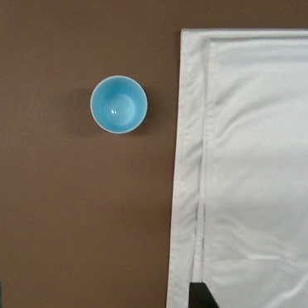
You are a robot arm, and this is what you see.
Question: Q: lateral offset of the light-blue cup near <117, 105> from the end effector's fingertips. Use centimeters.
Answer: 1.3 centimeters right

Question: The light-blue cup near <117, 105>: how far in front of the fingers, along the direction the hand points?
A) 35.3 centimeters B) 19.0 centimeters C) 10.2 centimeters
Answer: A)

